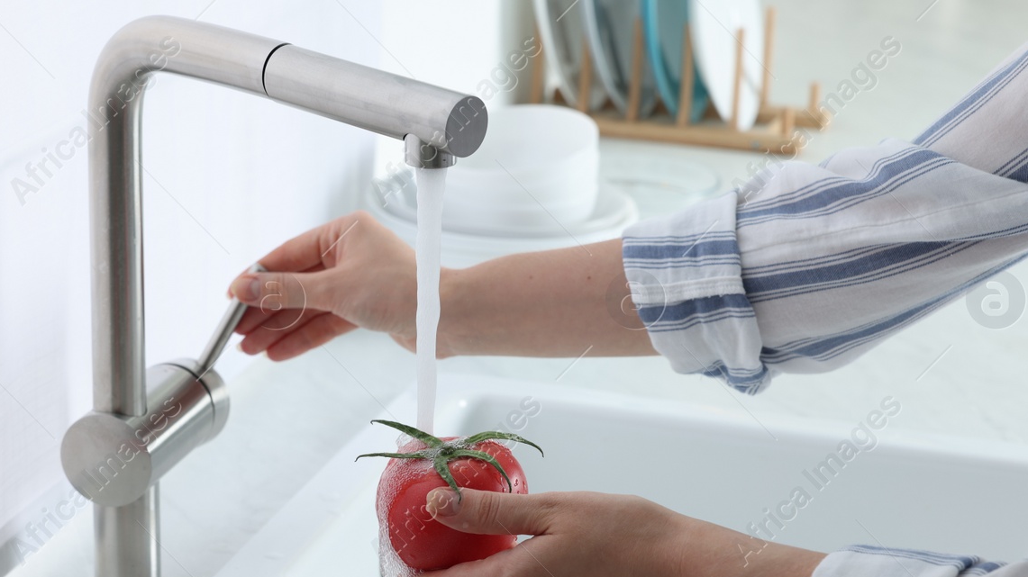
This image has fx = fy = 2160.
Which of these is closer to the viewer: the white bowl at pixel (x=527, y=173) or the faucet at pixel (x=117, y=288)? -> the faucet
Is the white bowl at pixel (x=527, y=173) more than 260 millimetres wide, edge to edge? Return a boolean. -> false
